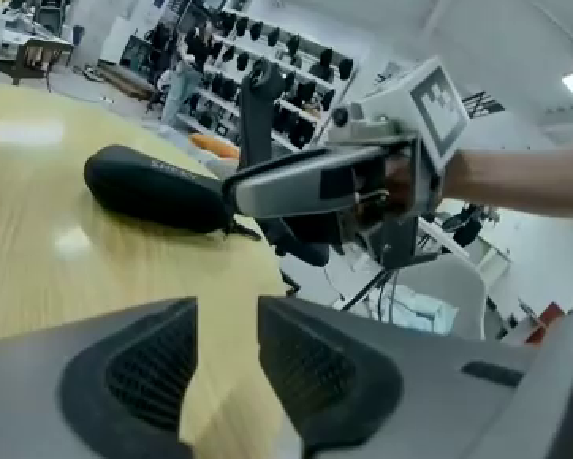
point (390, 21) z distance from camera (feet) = 8.0
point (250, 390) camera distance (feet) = 0.5
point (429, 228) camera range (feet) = 6.8
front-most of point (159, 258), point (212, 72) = point (159, 258)
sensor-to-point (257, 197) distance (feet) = 0.6
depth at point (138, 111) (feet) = 8.7
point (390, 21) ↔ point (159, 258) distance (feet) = 12.7
